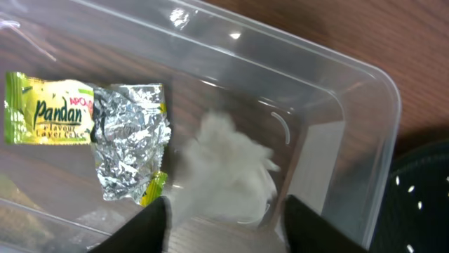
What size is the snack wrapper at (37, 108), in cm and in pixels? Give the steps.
Real span ≈ 6.2 cm
Edge pixels: (5, 108), (92, 109)
Span in the image = √((92 − 5)² + (109 − 108)²) = 87 px
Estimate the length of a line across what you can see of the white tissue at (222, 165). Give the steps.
Real span ≈ 9.1 cm
Edge pixels: (222, 114), (224, 220)
Span in the image = √((224 − 222)² + (220 − 114)²) = 106 px
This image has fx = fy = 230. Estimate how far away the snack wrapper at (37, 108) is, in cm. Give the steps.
Distance = focal length × real span / span in the image = 230 × 6.2 / 87 = 16.4 cm
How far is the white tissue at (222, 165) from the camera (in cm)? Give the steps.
Distance = focal length × real span / span in the image = 230 × 9.1 / 106 = 19.7 cm
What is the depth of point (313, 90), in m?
0.149
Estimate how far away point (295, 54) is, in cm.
11.9
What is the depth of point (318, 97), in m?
0.153
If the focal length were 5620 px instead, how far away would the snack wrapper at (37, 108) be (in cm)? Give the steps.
Distance = focal length × real span / span in the image = 5620 × 6.2 / 87 = 400.5 cm
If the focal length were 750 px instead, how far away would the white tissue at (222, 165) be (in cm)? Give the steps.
Distance = focal length × real span / span in the image = 750 × 9.1 / 106 = 64.4 cm
